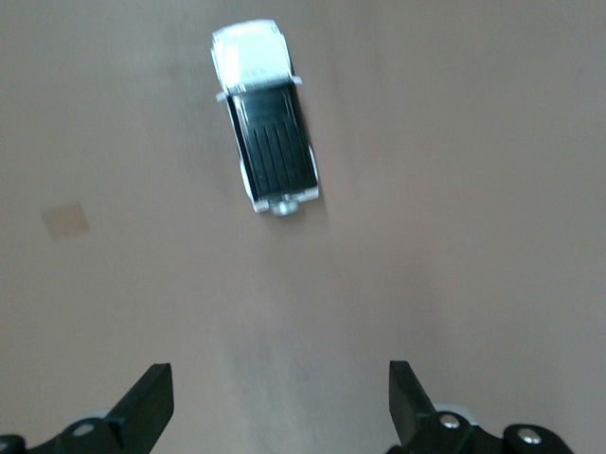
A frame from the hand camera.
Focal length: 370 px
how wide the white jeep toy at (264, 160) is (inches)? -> approximately 2 in
